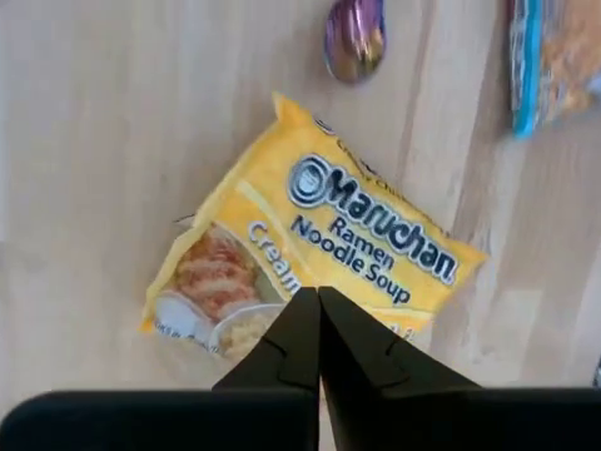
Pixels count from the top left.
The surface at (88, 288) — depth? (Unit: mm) 177 millimetres, roughly.
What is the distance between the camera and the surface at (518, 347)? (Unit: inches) Close to 13 inches.
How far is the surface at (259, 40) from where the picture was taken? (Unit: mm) 178 millimetres or so.
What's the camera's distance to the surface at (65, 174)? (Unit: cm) Roughly 16 centimetres.
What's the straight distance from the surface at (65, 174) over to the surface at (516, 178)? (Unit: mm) Best guess: 258 millimetres.
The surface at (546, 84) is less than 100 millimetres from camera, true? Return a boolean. False
